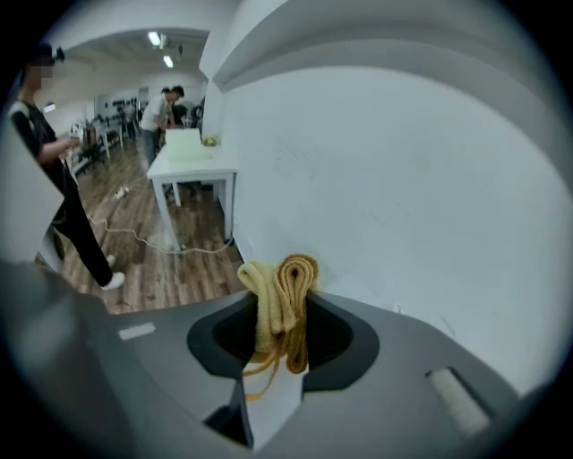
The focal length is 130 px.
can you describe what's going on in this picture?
a gripper seen through a fisheye lens is holding a folded, yellowish piece of fabric near a blank white wall. to the left there's a room with a wood-look floor, a white table and a few people standing around. ceiling lights are on further back.
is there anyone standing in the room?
yes, a few people
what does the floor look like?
brown wood-look planks
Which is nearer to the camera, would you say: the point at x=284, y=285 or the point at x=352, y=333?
The point at x=352, y=333.
